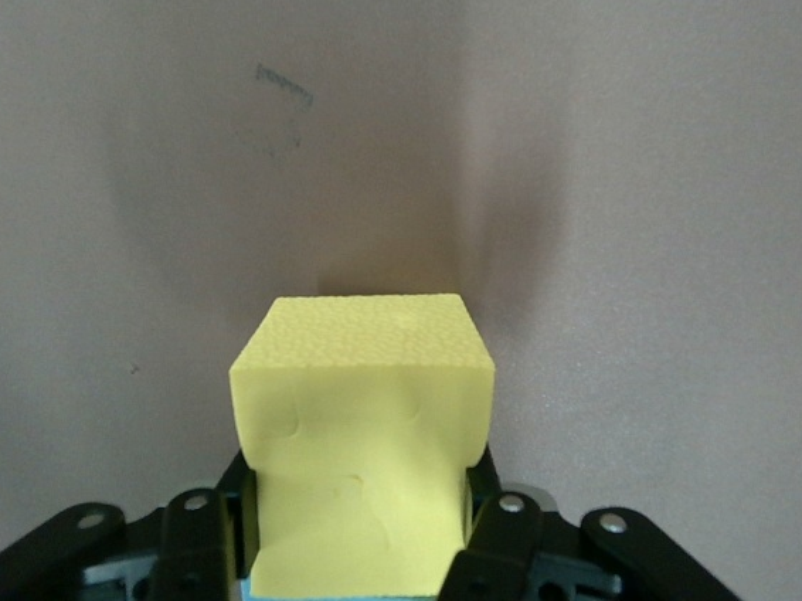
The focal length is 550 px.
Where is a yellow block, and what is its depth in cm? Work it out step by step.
Pixel: (362, 394)
Edges: (242, 448), (485, 443)
Apparent size = √((485 − 242)² + (448 − 443)²) = 243 px
Real size ≈ 5.7 cm
Depth = focal length × real size ÷ apparent size = 550 × 5.7 ÷ 243 = 12.9 cm
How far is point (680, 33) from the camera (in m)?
0.149
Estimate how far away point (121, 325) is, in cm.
20.1
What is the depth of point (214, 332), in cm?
19.6
